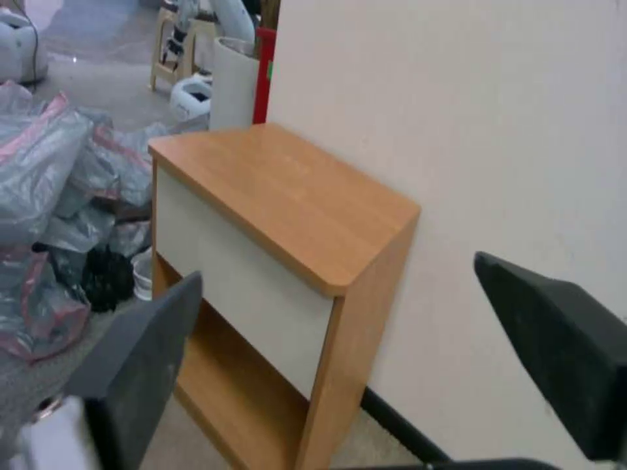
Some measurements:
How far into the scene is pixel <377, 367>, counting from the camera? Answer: Approximately 750 millimeters
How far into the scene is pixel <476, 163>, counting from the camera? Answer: Approximately 542 millimeters
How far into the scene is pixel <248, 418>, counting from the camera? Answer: Approximately 671 millimeters
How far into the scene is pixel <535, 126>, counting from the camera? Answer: Approximately 487 millimeters
